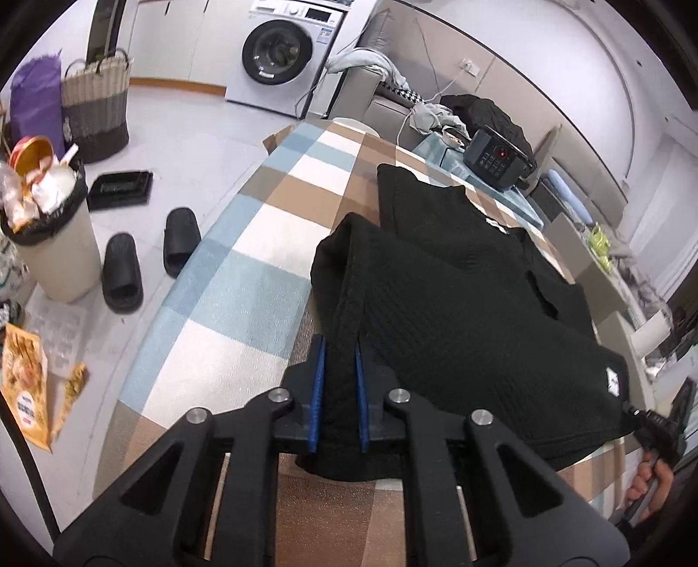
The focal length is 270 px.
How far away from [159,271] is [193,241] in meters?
0.133

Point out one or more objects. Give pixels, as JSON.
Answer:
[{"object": "black knitted garment", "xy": [458, 305]}]

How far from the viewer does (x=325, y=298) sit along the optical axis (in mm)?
180

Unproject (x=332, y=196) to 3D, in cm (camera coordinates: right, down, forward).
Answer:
(-0.9, -8.2, 27.8)

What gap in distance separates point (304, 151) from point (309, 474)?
0.345 metres

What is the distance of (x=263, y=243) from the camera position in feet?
0.658

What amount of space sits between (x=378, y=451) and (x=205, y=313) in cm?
12.9

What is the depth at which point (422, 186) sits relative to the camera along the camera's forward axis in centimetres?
34.9

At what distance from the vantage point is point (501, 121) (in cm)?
145.0

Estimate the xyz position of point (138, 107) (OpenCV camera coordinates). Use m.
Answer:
(-1.388, -1.143, 1.175)

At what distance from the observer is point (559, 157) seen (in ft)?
6.195

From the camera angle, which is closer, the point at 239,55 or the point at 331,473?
the point at 331,473

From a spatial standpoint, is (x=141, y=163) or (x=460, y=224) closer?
(x=460, y=224)

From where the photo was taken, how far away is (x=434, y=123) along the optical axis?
4.316 ft

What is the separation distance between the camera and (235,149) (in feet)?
3.841

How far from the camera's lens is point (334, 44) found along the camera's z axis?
1.226 meters

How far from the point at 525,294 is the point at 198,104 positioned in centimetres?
205.8

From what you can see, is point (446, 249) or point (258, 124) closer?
point (446, 249)
